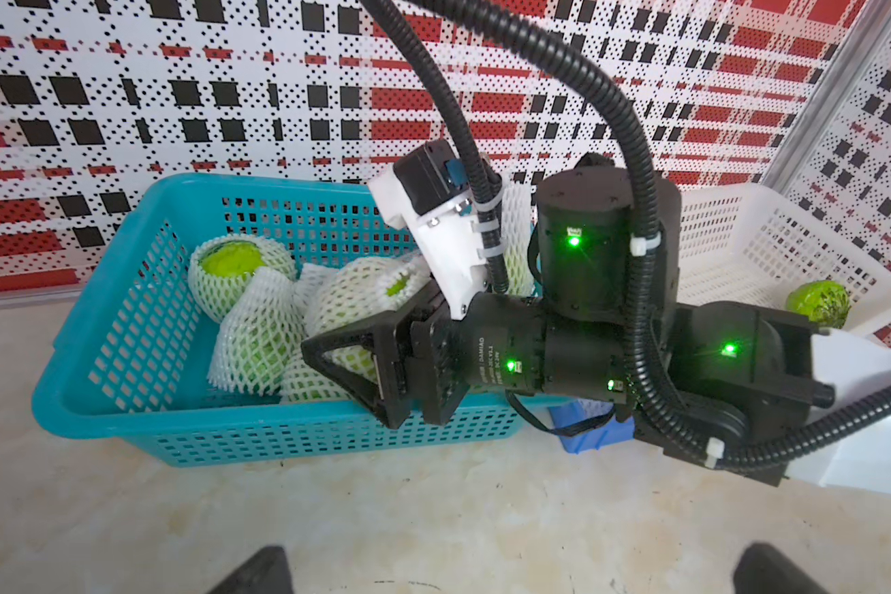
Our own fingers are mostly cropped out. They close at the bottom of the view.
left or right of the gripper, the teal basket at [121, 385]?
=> left
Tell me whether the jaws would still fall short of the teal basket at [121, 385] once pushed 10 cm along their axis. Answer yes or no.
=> Yes
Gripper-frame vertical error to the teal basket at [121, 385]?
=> Down by 9.9 cm
